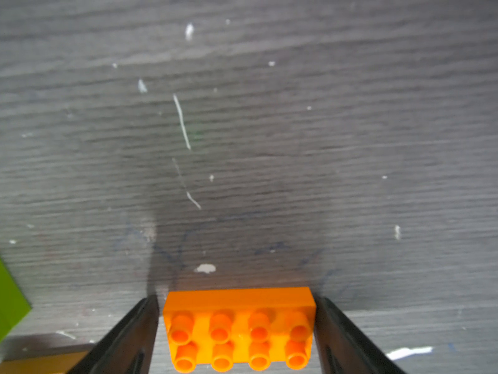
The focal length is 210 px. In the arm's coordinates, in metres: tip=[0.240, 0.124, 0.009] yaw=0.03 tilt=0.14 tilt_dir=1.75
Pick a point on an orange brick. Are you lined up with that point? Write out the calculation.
Orange brick: at (239, 326)
Going straight down, the gripper lands at: (243, 307)
Offset right in the picture: about -0.001 m
Offset up in the picture: about 0.000 m
Picture right, in the arm's axes = (cos(yaw), sin(yaw)) = (cos(0.03), sin(0.03)) = (1.000, 0.030)
Picture up, in the arm's axes = (-sin(yaw), cos(yaw)) = (-0.030, 1.000)
Move = offset right * picture right + offset up * picture up = -0.001 * (1.000, 0.030) + 0.000 * (-0.030, 1.000) = (-0.001, 0.000) m
Goal = tip + move = (0.240, 0.124) + (-0.001, 0.000) = (0.239, 0.124) m
Length of the move = sqrt((-0.001)^2 + 0.000^2) = 0.001 m
Lined up (within 0.02 m)? 0.001 < 0.02, so yes
